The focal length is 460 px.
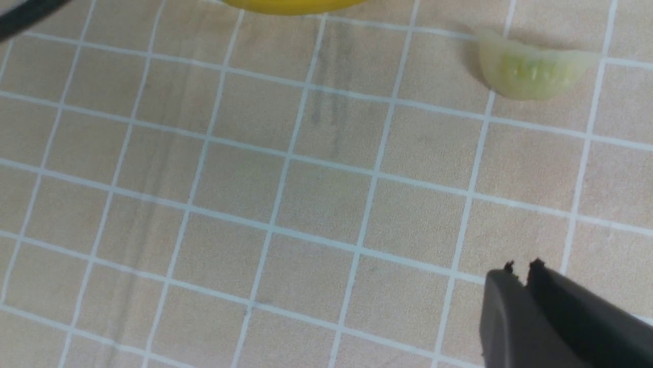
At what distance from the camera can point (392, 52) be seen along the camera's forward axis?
24.9cm

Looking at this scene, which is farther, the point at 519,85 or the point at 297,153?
the point at 297,153

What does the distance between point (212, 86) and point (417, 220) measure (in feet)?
0.450

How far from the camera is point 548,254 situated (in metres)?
0.221

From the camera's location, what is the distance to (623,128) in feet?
0.734

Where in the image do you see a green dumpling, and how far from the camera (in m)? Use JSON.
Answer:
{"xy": [530, 71], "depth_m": 0.215}

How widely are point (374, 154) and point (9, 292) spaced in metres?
0.224

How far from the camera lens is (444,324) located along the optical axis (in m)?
0.225

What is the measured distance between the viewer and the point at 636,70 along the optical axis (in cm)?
22.7

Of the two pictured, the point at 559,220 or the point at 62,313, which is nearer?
the point at 559,220

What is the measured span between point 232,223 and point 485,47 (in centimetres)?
16.0

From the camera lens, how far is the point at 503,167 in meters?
0.230

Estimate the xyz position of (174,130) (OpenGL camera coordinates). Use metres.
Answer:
(-0.092, 0.035, -0.264)

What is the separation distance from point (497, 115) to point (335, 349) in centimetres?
14.3

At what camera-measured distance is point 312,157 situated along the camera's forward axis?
0.248 metres

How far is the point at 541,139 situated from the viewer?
0.753ft

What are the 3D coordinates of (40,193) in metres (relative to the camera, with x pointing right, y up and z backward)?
(-0.174, -0.001, -0.273)
